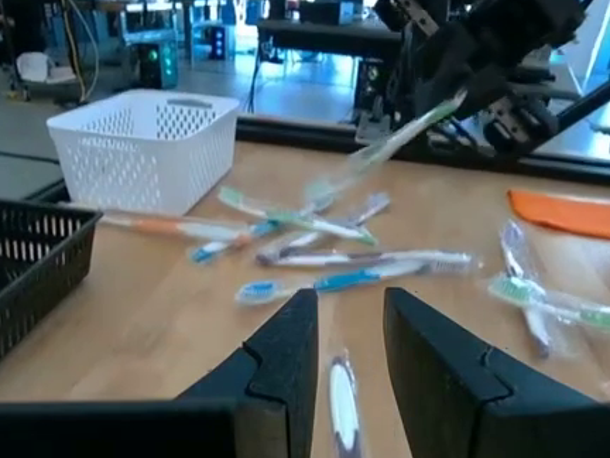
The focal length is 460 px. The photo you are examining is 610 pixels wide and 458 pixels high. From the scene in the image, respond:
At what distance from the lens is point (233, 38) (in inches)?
200.42

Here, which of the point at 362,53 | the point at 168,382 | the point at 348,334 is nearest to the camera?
the point at 168,382

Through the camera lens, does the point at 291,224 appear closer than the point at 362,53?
Yes

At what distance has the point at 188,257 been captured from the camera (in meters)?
0.405

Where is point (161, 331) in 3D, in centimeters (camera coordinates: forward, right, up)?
(31.6, -9.9, -7.1)

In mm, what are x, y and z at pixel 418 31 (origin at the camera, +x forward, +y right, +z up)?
(387, 97, 168)

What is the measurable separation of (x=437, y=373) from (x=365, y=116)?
789 mm

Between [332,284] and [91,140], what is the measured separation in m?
0.263

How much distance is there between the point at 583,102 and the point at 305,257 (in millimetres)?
467

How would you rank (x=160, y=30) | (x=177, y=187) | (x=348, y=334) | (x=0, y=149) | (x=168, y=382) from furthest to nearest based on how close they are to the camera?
(x=160, y=30)
(x=0, y=149)
(x=177, y=187)
(x=348, y=334)
(x=168, y=382)

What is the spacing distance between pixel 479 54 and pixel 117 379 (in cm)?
35.6

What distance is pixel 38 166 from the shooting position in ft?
9.081

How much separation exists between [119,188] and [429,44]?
0.316 m

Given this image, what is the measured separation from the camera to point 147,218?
1.510 ft

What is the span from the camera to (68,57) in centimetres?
438.9

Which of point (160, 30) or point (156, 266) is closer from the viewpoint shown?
point (156, 266)

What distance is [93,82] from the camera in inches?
171.68

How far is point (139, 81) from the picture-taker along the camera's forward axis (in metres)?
4.615

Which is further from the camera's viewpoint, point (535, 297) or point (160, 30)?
point (160, 30)

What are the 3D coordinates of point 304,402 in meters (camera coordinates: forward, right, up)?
(0.074, 0.000, -0.028)

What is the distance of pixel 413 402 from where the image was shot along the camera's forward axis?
0.085m

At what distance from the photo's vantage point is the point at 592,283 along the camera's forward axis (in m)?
0.409

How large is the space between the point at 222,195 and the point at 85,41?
189.21 inches
